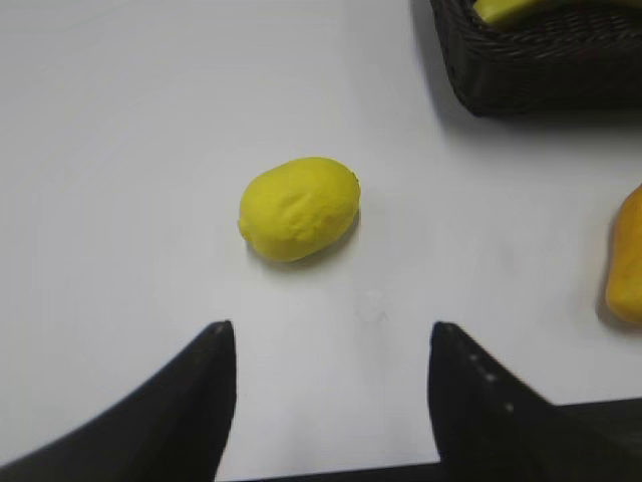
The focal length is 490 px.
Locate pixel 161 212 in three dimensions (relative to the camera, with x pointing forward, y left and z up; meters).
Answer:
(0.365, 0.121, 0.011)

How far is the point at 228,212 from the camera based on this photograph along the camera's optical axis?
1.200ft

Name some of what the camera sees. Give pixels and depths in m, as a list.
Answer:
- mango-like fruit (627,263): 0.317 m
- rounded pale yellow fruit (299,208): 0.304 m

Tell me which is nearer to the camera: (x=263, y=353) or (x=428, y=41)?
(x=263, y=353)

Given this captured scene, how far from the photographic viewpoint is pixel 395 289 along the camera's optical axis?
34.2cm

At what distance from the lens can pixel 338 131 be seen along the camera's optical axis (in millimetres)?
396

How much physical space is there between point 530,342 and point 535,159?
14.4cm

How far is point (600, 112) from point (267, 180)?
0.283 meters

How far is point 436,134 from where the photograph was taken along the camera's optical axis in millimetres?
395

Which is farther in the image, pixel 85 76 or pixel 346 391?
pixel 85 76

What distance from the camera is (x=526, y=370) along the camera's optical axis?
12.65 inches

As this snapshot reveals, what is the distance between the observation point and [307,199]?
30.4cm

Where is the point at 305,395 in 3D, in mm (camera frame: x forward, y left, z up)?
(314, 12, -107)

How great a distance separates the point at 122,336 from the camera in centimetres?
32.8

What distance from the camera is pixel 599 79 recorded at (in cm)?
34.1

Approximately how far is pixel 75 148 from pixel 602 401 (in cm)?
41.5

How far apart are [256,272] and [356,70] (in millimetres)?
197

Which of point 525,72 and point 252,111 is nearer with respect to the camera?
point 525,72
